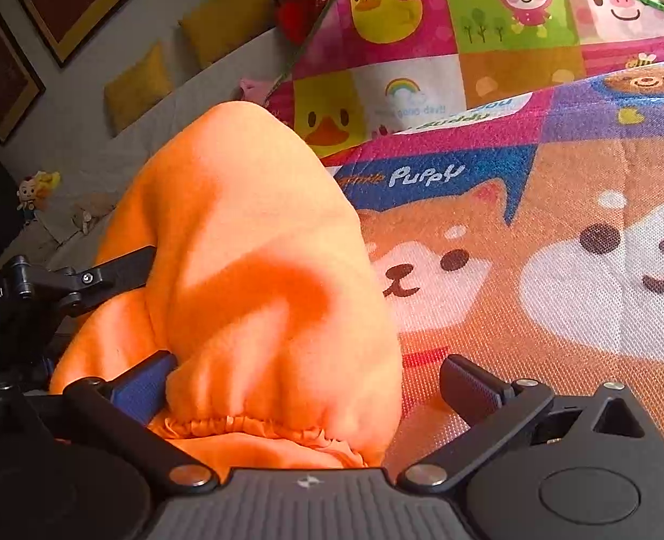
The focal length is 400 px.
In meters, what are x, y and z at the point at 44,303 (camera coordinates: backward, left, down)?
(-0.135, 0.119, 0.015)

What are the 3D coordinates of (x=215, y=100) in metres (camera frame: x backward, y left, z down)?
(-1.306, 0.414, -0.608)

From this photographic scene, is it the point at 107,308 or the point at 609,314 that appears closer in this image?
the point at 609,314

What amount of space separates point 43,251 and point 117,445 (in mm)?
2334

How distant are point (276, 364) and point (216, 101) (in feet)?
4.644

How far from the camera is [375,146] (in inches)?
14.84

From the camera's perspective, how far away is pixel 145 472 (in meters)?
0.056

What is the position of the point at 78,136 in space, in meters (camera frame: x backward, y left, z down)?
(-1.760, 1.355, -0.718)

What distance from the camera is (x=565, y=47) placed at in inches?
17.45

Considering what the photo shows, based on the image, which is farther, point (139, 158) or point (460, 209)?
point (139, 158)

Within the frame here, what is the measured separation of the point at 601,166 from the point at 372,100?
1.573ft

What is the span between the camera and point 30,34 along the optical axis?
138.5 centimetres

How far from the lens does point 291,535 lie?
43mm

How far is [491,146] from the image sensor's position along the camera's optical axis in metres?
0.272

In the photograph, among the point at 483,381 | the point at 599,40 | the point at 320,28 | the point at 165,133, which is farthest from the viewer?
the point at 165,133

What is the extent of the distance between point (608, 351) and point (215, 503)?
0.144 meters

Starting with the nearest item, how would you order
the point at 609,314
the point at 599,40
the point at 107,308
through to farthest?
the point at 609,314
the point at 107,308
the point at 599,40

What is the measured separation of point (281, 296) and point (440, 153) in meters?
0.240

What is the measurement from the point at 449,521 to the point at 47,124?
251.3cm

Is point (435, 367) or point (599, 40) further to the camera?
point (599, 40)

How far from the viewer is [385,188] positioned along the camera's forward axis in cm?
30.8

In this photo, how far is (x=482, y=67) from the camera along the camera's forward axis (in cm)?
50.7

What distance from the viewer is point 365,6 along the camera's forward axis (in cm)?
52.5
